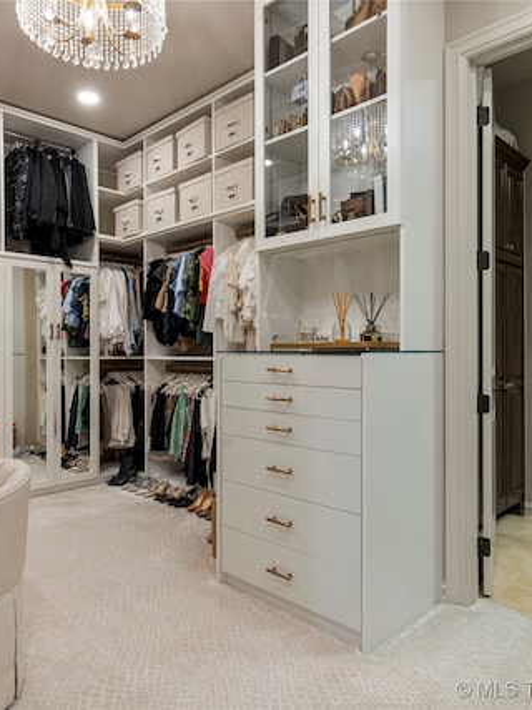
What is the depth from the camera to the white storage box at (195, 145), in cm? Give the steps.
Edge pixels: (208, 117), (178, 167)
Real size parallel to the image plane ≈ 41.7 cm
Apparent size = √((208 - 178)² + (167 - 117)²) = 58 px
Focal length ≈ 520 px
Depth = focal length × real size / apparent size = 520 × 41.7 / 58 = 373.9 cm
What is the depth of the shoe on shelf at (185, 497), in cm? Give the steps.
Edge pixels: (165, 500), (201, 500)
Real size parallel to the image plane ≈ 25.1 cm
Apparent size = 201 - 165 = 36 px
Depth = focal length × real size / apparent size = 520 × 25.1 / 36 = 362.6 cm
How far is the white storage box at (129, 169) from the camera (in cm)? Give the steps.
Edge pixels: (129, 155), (129, 191)
Real size parallel to the image plane ≈ 29.7 cm
Apparent size = 191 - 155 = 36 px
Depth = focal length × real size / apparent size = 520 × 29.7 / 36 = 429.0 cm
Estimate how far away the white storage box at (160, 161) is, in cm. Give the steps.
Edge pixels: (171, 134), (148, 181)
Real size parallel to the image plane ≈ 39.5 cm
Apparent size = √((171 - 148)² + (181 - 134)²) = 52 px
Depth = focal length × real size / apparent size = 520 × 39.5 / 52 = 395.0 cm
